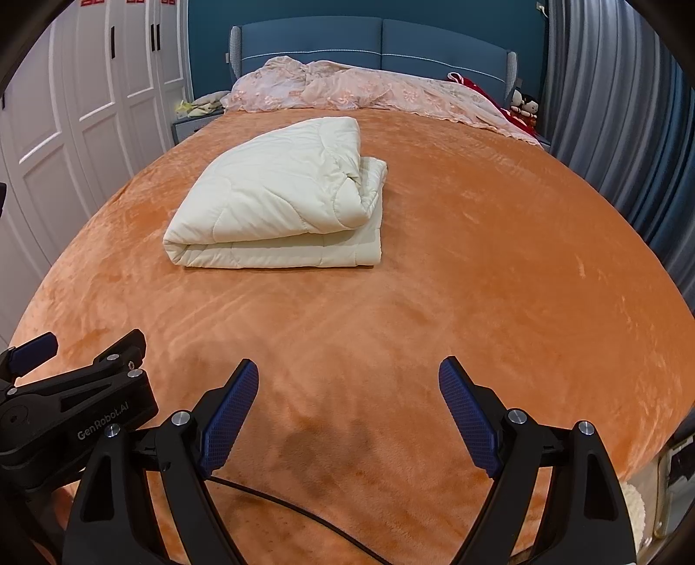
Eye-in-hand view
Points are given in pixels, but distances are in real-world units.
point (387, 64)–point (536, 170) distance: 47 inches
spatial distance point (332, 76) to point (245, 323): 55 inches
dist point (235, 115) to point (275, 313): 49 inches
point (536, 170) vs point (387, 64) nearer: Point (536, 170)
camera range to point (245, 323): 10 inches
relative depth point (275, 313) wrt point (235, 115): -30 inches
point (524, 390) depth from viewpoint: 8 inches
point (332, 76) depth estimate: 42 inches
